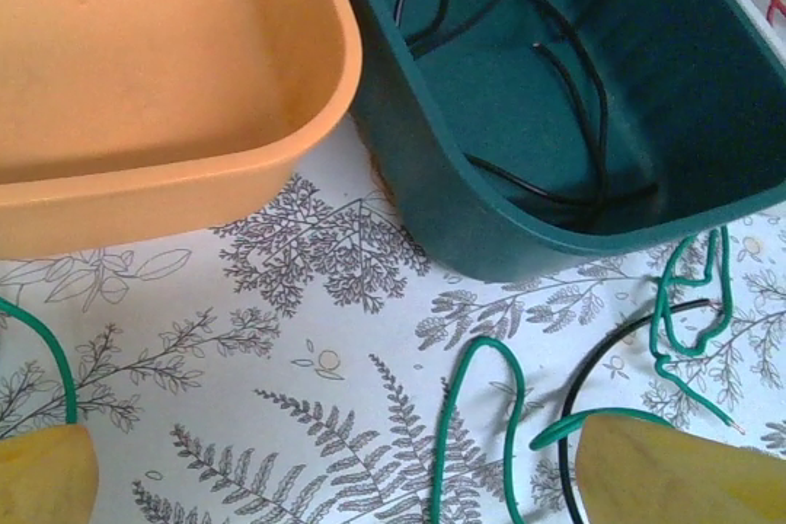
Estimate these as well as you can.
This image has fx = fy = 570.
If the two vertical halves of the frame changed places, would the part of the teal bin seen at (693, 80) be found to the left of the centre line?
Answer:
yes
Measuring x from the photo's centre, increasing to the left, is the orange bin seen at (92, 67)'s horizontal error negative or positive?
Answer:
positive
